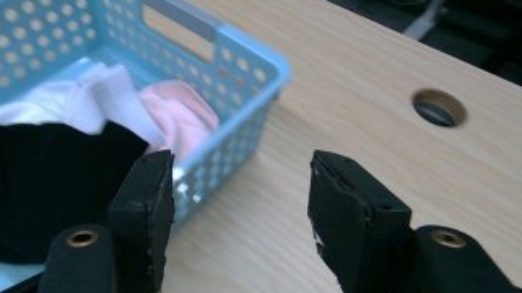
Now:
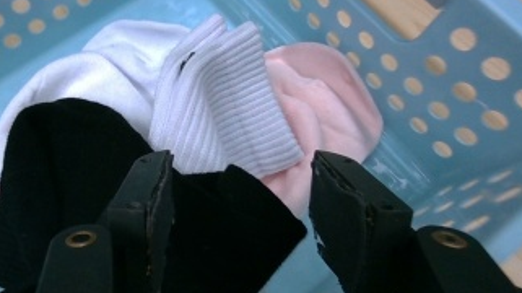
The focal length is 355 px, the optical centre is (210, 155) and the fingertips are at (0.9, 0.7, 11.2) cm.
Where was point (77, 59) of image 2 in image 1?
[15, 105]
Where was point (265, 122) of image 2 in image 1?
[138, 119]
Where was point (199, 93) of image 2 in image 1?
[91, 104]
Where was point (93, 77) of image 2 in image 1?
[27, 114]
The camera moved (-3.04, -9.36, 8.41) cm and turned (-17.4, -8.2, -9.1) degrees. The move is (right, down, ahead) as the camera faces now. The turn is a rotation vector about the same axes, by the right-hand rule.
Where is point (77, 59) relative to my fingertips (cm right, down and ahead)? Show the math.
In image 1: (15, 105)
Lens distortion: small
Without the rotation = (15, 105) rotated by (17.4, 8.2, 9.1) degrees = (80, -35)
Parallax in y = -35 - 59 = -94 px
Pixels from centre = -35 - 155 = -190 px
Depth = (focal length * move down - pixels from centre * move ahead) / parallax = (355 * (-9.36) - (-190) * 8.41) / (-94) = (-3322.8 - (-1597.9)) / (-94) = -1724.9 / (-94) = 18.4 cm
Right of the camera = (x - centre x) * depth / focal length = (77 - 210) * 18.4 / 355 = -6.9 cm
Down from the camera = (y - centre y) * depth / focal length = (59 - 155) * 18.4 / 355 = -5.0 cm
Offset = (right, down, depth) - fingertips = (-6.9, -5.0, 18.4) - (0.9, 0.7, 11.2) = (-7.8, -5.7, 7.2) cm
Between the fingers? no
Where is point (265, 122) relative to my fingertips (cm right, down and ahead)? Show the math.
In image 1: (138, 119)
Lens distortion: small
Without the rotation = (138, 119) rotated by (17.4, 8.2, 9.1) degrees = (202, -3)
Parallax in y = -3 - 122 = -125 px
Pixels from centre = -3 - 155 = -158 px
Depth = (focal length * move down - pixels from centre * move ahead) / parallax = (355 * (-9.36) - (-158) * 8.41) / (-125) = (-3322.8 - (-1328.78)) / (-125) = -1994.02 / (-125) = 16.0 cm
Right of the camera = (x - centre x) * depth / focal length = (265 - 210) * 16.0 / 355 = 2.5 cm
Down from the camera = (y - centre y) * depth / focal length = (122 - 155) * 16.0 / 355 = -1.5 cm
Offset = (right, down, depth) - fingertips = (2.5, -1.5, 16.0) - (0.9, 0.7, 11.2) = (1.6, -2.2, 4.8) cm
Between the fingers? no
